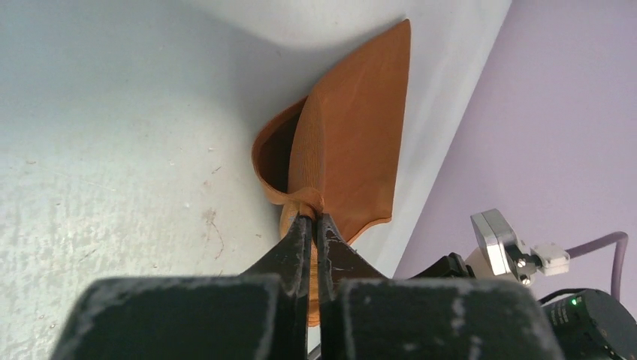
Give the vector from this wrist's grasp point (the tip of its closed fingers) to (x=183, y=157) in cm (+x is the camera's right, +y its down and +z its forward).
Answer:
(-6.6, -3.0, 0.9)

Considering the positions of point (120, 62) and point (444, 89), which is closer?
point (120, 62)

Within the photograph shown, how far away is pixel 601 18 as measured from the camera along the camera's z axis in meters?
0.565

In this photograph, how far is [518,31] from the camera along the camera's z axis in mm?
629

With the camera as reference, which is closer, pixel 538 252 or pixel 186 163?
pixel 186 163

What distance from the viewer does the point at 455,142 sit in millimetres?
705

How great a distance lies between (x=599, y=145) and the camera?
1.894 ft

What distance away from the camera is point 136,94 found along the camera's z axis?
0.129 m

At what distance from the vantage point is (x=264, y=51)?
173mm

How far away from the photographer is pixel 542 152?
62.3cm

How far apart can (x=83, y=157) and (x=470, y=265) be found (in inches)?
11.80

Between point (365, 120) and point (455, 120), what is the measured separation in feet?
1.345

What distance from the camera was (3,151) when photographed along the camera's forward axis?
0.103m

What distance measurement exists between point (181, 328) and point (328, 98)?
208mm

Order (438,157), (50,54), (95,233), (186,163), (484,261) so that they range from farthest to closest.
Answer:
(438,157) → (484,261) → (186,163) → (95,233) → (50,54)

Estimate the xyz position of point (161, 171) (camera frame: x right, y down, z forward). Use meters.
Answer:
(-0.075, -0.005, 0.152)

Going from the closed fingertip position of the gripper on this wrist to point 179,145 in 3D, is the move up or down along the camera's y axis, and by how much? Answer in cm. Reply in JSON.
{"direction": "up", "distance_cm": 3.5}

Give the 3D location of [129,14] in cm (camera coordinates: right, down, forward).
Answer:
(-6.9, -6.1, 11.6)

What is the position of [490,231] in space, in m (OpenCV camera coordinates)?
(0.136, 0.040, 0.257)

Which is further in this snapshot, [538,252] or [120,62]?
[538,252]

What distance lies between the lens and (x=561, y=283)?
622mm

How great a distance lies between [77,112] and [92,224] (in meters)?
0.049

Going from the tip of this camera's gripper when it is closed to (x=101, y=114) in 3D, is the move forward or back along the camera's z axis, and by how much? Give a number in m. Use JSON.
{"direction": "back", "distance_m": 0.028}

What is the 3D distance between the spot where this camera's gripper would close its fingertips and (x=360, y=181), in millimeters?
194

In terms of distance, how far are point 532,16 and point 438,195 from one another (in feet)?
1.297

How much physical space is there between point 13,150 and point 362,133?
0.782 ft

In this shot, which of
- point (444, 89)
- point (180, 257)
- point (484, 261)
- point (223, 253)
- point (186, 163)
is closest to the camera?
point (186, 163)
